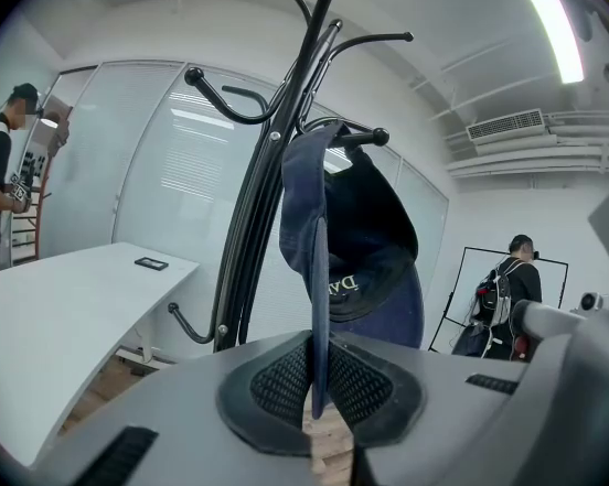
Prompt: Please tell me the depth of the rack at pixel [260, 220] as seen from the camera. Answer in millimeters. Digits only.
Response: 204

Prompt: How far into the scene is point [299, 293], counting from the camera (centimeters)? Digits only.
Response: 126.0

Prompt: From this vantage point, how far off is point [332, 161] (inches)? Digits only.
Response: 47.3

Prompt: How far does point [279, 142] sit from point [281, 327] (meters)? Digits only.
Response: 1.344

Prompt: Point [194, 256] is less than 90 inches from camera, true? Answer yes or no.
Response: Yes.

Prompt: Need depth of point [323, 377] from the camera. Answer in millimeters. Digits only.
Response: 86

